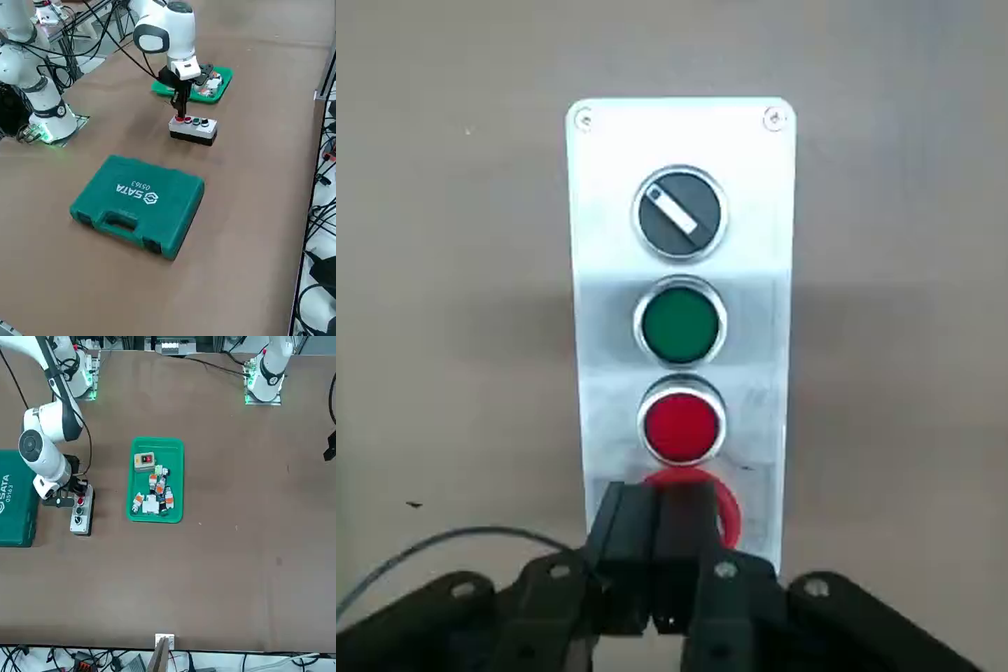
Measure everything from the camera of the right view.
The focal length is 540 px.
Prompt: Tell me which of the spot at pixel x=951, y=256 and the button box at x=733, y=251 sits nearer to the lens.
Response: button box at x=733, y=251

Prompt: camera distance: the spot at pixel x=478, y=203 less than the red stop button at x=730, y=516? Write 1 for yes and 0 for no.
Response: 0

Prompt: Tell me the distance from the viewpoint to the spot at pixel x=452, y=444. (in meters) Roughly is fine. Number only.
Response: 0.27

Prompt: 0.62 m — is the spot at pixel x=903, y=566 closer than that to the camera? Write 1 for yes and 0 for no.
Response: 1

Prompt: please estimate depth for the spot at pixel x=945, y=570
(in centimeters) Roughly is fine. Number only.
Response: 26

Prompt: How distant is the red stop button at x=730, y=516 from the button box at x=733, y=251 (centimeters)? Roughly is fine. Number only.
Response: 9

